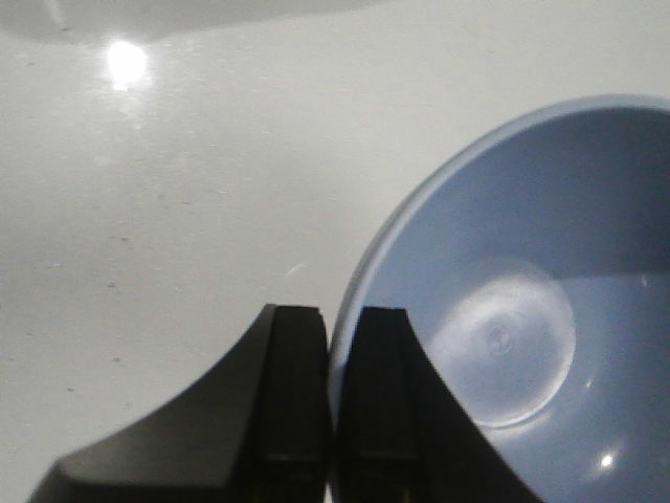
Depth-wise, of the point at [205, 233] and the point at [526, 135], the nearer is the point at [526, 135].
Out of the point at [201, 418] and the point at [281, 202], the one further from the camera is the point at [281, 202].
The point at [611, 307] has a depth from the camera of 163 mm.
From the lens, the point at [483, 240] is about 151 mm away.
